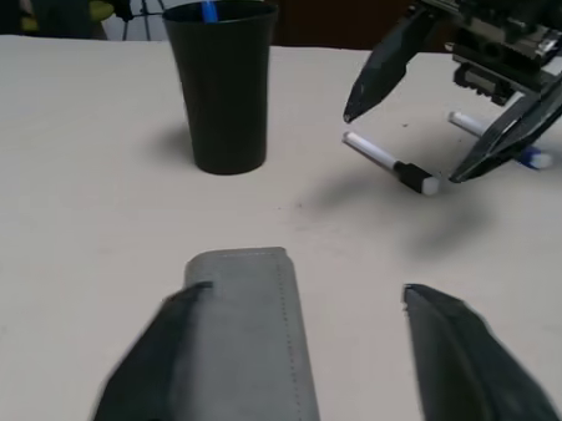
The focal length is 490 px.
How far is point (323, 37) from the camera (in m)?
2.166
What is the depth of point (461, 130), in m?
0.434
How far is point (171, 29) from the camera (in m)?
0.324
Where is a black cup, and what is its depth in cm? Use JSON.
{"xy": [221, 55], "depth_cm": 32.2}
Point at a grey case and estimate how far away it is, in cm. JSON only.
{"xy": [249, 416], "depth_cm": 17.8}
